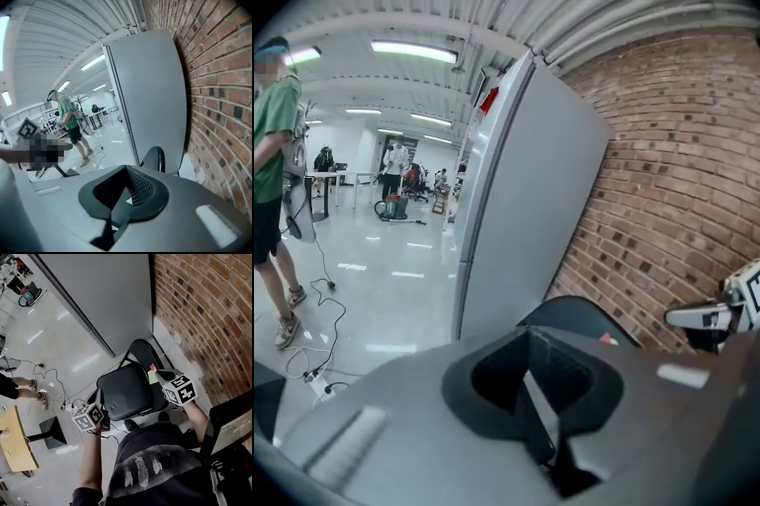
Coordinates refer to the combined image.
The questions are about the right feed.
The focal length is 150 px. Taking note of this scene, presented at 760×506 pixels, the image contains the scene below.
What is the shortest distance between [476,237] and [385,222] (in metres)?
2.71

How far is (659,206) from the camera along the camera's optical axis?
0.40 meters

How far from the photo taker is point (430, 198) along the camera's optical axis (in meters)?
3.36

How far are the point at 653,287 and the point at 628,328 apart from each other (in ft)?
0.67

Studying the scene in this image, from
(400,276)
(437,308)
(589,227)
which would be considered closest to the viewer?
(589,227)

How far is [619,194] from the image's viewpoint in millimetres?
564

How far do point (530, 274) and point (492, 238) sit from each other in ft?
0.96

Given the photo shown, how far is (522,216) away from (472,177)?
24.0 centimetres

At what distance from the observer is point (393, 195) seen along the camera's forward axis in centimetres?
234.2

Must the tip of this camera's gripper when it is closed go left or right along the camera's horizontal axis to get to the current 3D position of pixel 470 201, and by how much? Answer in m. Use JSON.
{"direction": "left", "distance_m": 0.150}

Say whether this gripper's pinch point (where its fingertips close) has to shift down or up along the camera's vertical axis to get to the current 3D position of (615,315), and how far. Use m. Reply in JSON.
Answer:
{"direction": "down", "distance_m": 0.229}

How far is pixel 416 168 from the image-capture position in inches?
116.01

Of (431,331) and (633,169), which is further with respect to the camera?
(431,331)

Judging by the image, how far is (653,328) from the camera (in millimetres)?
375

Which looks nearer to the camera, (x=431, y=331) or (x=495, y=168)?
(x=495, y=168)

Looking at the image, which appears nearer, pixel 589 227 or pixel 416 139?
pixel 589 227

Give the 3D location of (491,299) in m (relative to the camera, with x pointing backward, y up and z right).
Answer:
(-0.743, -0.239, -0.080)

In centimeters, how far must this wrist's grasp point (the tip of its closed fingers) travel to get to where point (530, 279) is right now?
68.3

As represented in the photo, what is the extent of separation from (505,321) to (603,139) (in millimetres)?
1134

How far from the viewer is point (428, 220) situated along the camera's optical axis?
9.411ft

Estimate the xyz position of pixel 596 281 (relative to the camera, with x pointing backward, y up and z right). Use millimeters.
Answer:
(-649, -145, 437)

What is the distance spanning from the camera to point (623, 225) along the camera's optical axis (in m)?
0.55

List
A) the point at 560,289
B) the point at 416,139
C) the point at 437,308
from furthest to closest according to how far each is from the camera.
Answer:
the point at 416,139 > the point at 437,308 > the point at 560,289

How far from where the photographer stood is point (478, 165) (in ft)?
1.56

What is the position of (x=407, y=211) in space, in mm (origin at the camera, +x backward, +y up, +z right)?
(-2978, 916, -2202)

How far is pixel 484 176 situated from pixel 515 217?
19.7cm

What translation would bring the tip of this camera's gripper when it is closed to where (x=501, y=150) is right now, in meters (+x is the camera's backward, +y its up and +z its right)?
(-0.341, 0.399, -0.045)
